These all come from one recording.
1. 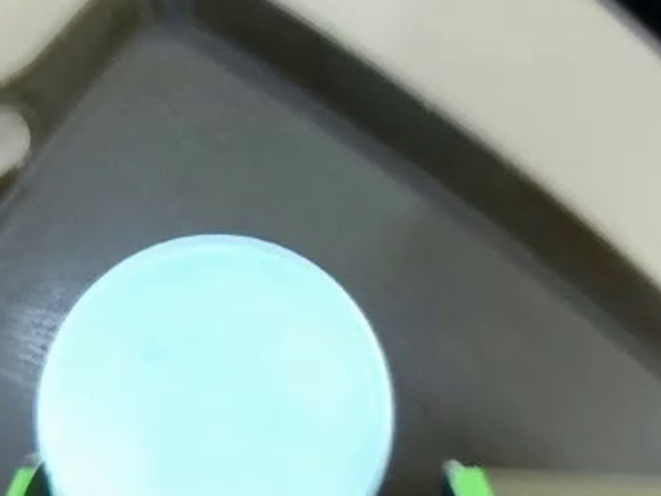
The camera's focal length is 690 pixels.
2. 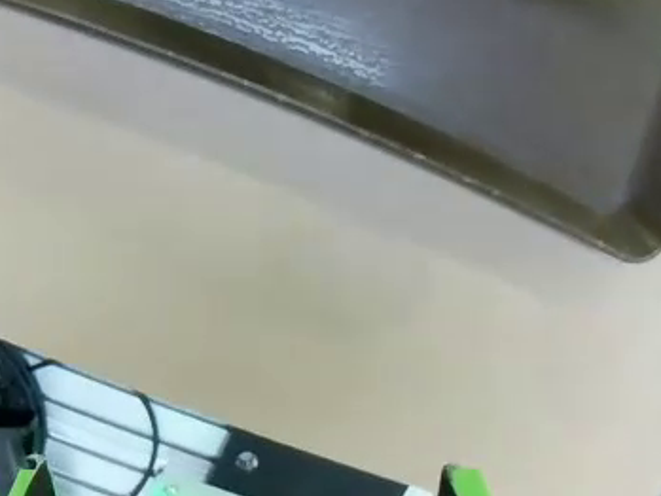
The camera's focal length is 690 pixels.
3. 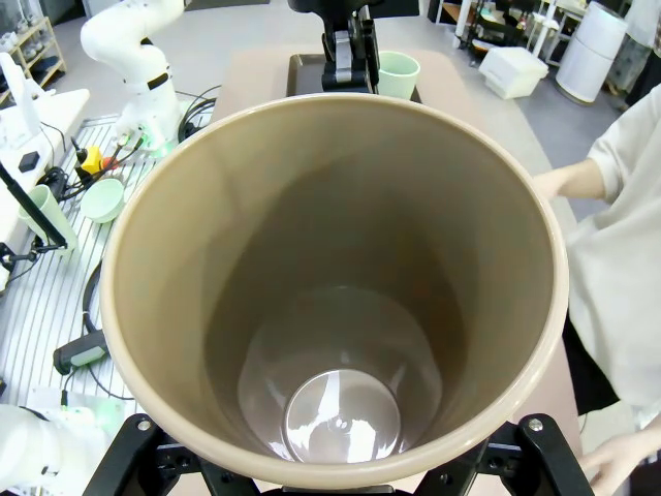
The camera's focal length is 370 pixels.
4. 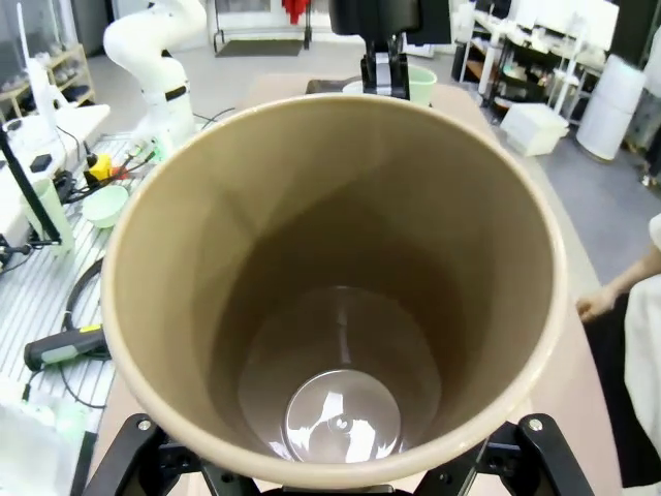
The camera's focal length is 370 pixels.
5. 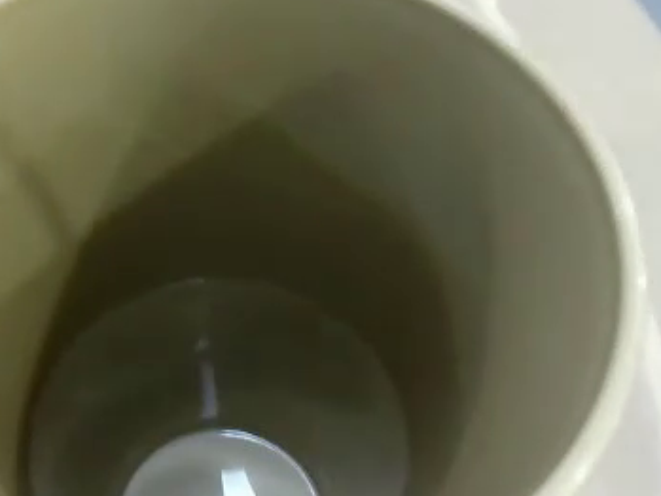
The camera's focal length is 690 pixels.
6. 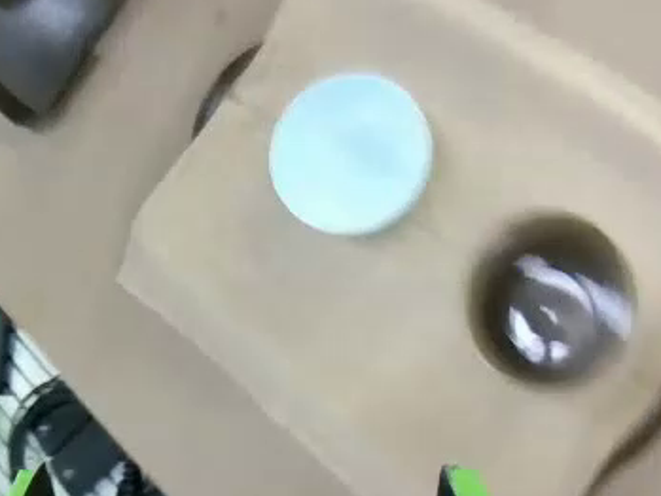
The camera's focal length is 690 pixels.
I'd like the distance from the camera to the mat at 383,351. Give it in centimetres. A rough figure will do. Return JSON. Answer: {"value_cm": 49}
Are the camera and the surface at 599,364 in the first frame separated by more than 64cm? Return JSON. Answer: {"value": false}
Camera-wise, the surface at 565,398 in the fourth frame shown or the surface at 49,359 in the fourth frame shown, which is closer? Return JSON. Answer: {"value": "surface at 565,398 in the fourth frame shown"}
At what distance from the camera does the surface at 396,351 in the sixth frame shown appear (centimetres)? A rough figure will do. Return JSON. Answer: {"value_cm": 49}
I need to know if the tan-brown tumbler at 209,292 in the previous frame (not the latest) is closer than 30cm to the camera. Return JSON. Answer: {"value": true}
